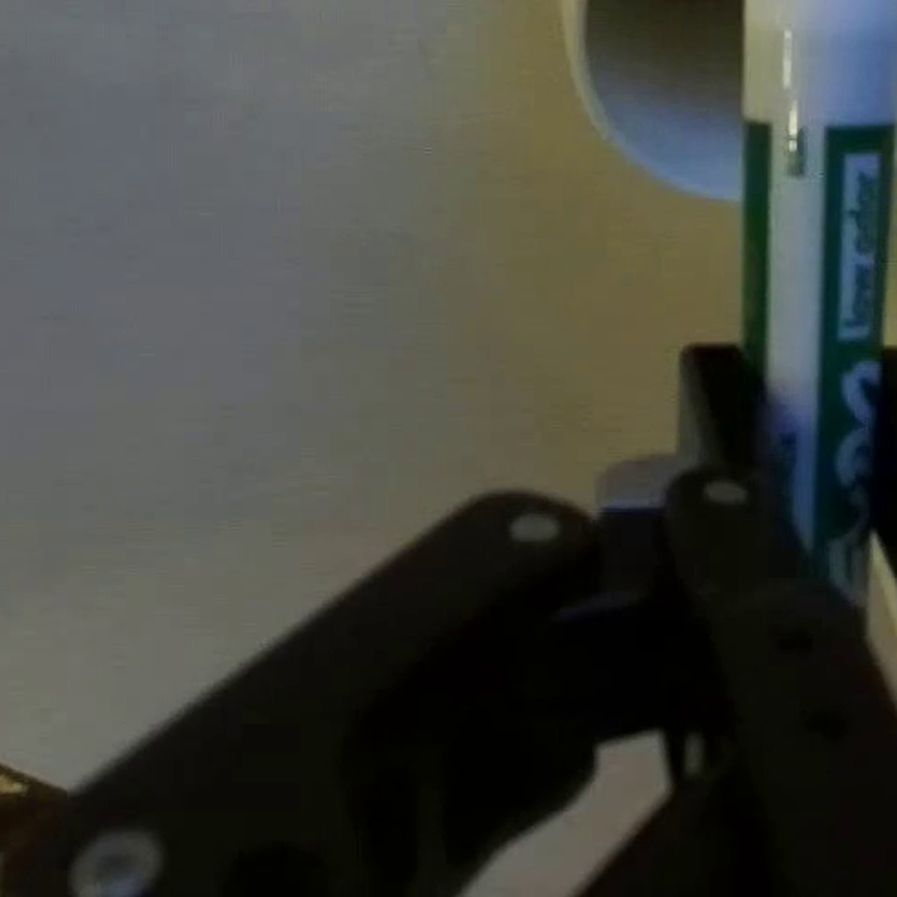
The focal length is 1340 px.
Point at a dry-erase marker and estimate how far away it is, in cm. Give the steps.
Position in the image: (823, 226)
Endpoints: (744, 280), (884, 283)
Span in pixels = sqrt((884 - 744)^2 + (283 - 280)^2) = 140 px
Real span: about 1.7 cm
Distance = focal length * real span / span in pixels = 1340 * 1.7 / 140 = 16.3 cm
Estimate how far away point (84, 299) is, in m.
0.38
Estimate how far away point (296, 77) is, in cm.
34.5
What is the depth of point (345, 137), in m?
0.36
